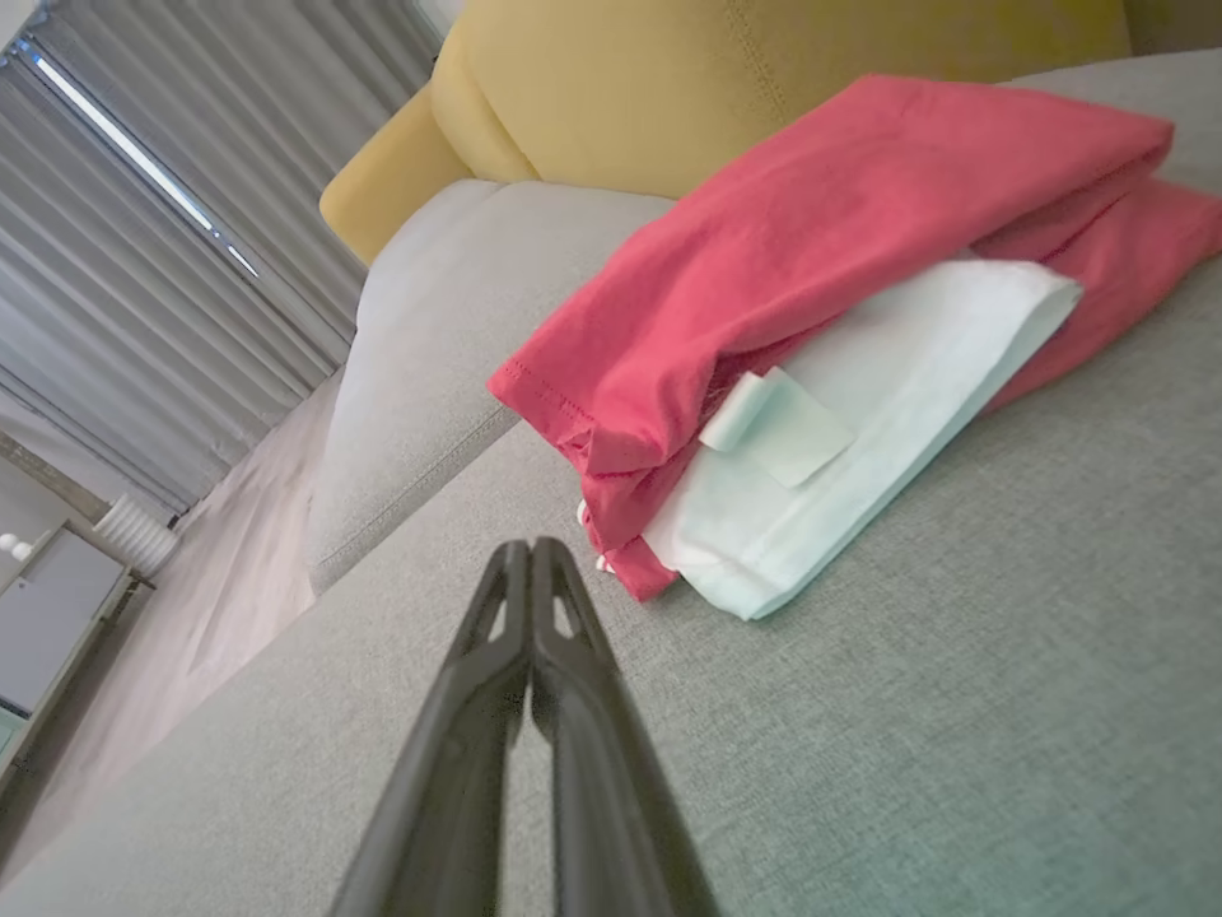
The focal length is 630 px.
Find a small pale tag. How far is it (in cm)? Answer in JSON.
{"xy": [779, 427], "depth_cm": 19.1}
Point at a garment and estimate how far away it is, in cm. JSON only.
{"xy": [829, 241], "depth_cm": 19.9}
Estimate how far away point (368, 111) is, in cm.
310.2
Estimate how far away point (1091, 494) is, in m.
0.147
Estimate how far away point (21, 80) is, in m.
2.812
